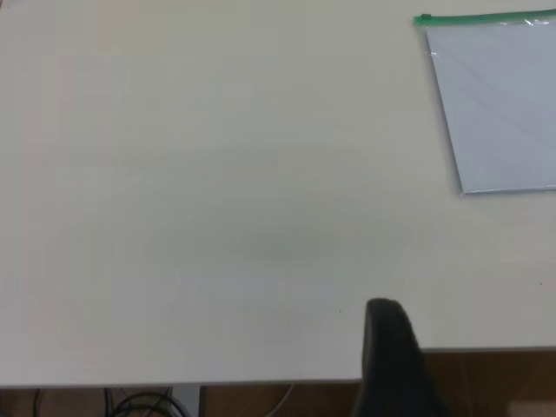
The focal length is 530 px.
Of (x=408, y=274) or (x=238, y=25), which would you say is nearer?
(x=408, y=274)

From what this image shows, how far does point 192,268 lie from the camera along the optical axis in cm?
48.7

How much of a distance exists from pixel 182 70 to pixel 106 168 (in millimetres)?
140

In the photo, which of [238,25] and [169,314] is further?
[238,25]

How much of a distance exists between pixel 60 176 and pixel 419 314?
1.203 ft

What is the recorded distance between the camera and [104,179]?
0.528m

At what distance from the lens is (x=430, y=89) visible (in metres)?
0.575

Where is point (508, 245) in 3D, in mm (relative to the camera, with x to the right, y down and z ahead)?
(208, 28, 497)

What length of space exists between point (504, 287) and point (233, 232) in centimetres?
25.0

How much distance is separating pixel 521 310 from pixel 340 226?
174 millimetres

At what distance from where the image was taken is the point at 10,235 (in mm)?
502

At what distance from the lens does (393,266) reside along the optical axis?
48.8 cm

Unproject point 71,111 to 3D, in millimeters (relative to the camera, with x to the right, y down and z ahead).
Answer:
(-223, -109, 564)

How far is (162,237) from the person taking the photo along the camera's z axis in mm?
501

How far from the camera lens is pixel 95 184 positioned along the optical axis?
1.726 feet

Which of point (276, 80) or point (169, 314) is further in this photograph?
point (276, 80)

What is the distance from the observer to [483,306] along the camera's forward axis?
0.472 m

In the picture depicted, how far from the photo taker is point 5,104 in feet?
1.863

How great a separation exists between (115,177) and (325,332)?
25.5 cm

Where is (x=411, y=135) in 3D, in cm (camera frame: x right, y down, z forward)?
(13.1, -8.1, 54.9)

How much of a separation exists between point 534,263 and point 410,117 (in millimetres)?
189
